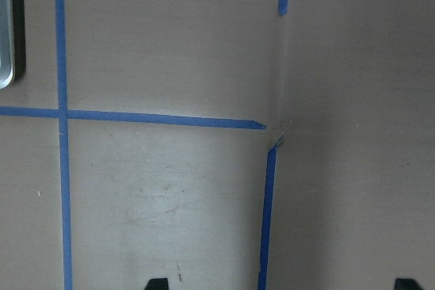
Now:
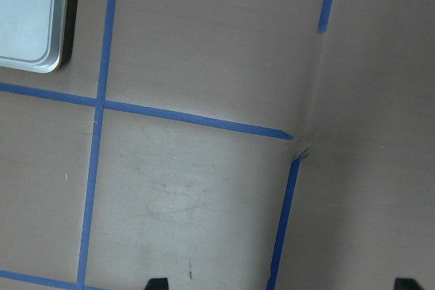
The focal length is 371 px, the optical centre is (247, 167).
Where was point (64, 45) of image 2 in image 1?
[16, 58]
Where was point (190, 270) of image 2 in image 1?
[179, 273]
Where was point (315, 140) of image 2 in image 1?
[289, 127]
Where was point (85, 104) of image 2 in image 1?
[47, 116]
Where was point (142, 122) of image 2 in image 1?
[109, 128]
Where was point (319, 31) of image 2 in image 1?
[280, 14]
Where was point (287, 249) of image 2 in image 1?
[274, 240]
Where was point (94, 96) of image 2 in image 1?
[56, 107]
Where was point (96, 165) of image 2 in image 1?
[67, 178]
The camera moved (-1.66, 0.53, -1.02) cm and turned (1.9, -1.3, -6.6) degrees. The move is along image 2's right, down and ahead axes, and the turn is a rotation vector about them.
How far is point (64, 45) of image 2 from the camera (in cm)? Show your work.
Same point in image 1: (16, 58)
Lens distortion: small
Corrected for the turn = (16, 58) rotated by (-1.9, 1.3, 6.6) degrees = (43, 48)
Parallax in x = 43 - 64 = -21 px
Pixels from centre = 43 - 247 = -204 px
Depth = (focal length * move right - pixels from centre * move ahead) / parallax = (371 * (-1.66) - (-204) * (-1.02)) / (-21) = (-615.86 - 208.08) / (-21) = -823.94 / (-21) = 39.2 cm
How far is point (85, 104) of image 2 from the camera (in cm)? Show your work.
Same point in image 1: (47, 116)
Lens distortion: small
Corrected for the turn = (47, 116) rotated by (-1.9, 1.3, 6.6) degrees = (65, 107)
Parallax in x = 65 - 85 = -20 px
Pixels from centre = 65 - 247 = -182 px
Depth = (focal length * move right - pixels from centre * move ahead) / parallax = (371 * (-1.66) - (-182) * (-1.02)) / (-20) = (-615.86 - 185.64) / (-20) = -801.5 / (-20) = 40.1 cm
